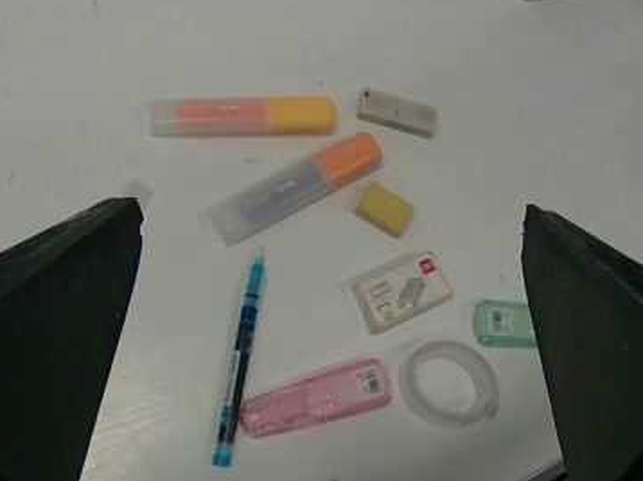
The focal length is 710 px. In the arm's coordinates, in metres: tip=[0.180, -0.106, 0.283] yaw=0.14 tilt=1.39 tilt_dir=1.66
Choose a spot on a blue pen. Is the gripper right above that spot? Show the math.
Blue pen: at (230, 417)
Spot straight below the gripper: (220, 405)
Offset right in the image: about 0.006 m
Offset up in the image: about -0.006 m
Image right, in the arm's axes = (cos(yaw), sin(yaw)) = (cos(0.14), sin(0.14)) = (0.990, 0.140)
Image up, in the arm's axes = (-sin(yaw), cos(yaw)) = (-0.140, 0.990)
Move = offset right * image right + offset up * image up = 0.006 * (0.990, 0.140) + (-0.006) * (-0.140, 0.990) = (0.007, -0.005) m
New position = tip + move = (0.180, -0.106) + (0.007, -0.005) = (0.187, -0.111) m
Length of the move = sqrt(0.007^2 + (-0.005)^2) = 0.009 m
Lined up (within 0.02 m)? 0.009 < 0.02, so yes
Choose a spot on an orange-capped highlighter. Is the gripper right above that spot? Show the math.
Orange-capped highlighter: at (352, 157)
Spot straight below the gripper: (220, 405)
Offset right in the image: about 0.069 m
Offset up in the image: about 0.153 m
Image right, in the arm's axes = (cos(yaw), sin(yaw)) = (cos(0.14), sin(0.14)) = (0.990, 0.140)
Image up, in the arm's axes = (-sin(yaw), cos(yaw)) = (-0.140, 0.990)
Move = offset right * image right + offset up * image up = 0.069 * (0.990, 0.140) + 0.153 * (-0.140, 0.990) = (0.047, 0.161) m
New position = tip + move = (0.180, -0.106) + (0.047, 0.161) = (0.227, 0.055) m
Length of the move = sqrt(0.047^2 + 0.161^2) = 0.168 m
Lined up (within 0.02 m)? 0.168 >= 0.02, so no
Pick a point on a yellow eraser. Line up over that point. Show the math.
Yellow eraser: at (385, 210)
Spot straight below the gripper: (220, 405)
Offset right in the image: about 0.092 m
Offset up in the image: about 0.120 m
Image right, in the arm's axes = (cos(yaw), sin(yaw)) = (cos(0.14), sin(0.14)) = (0.990, 0.140)
Image up, in the arm's axes = (-sin(yaw), cos(yaw)) = (-0.140, 0.990)
Move = offset right * image right + offset up * image up = 0.092 * (0.990, 0.140) + 0.120 * (-0.140, 0.990) = (0.074, 0.132) m
New position = tip + move = (0.180, -0.106) + (0.074, 0.132) = (0.254, 0.026) m
Length of the move = sqrt(0.074^2 + 0.132^2) = 0.151 m
Lined up before moving (within 0.02 m)? 0.151 >= 0.02, so no
